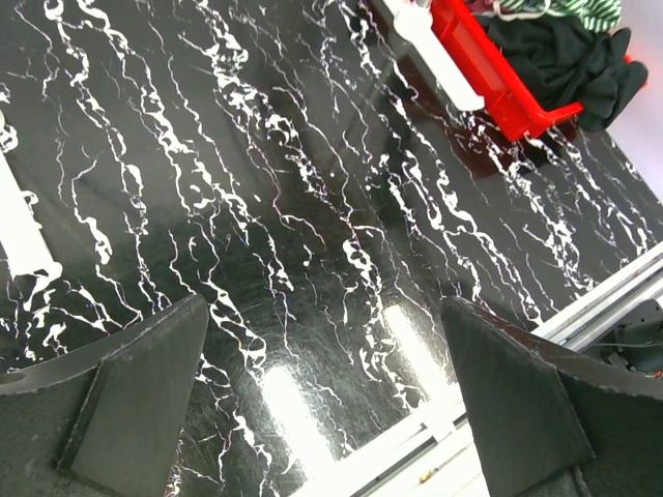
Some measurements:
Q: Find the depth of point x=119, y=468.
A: around 8.7 cm
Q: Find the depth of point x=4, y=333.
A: around 35.0 cm
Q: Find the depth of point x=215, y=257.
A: around 42.9 cm
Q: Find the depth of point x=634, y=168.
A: around 69.8 cm
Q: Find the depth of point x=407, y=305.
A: around 47.3 cm
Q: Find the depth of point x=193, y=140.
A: around 47.2 cm
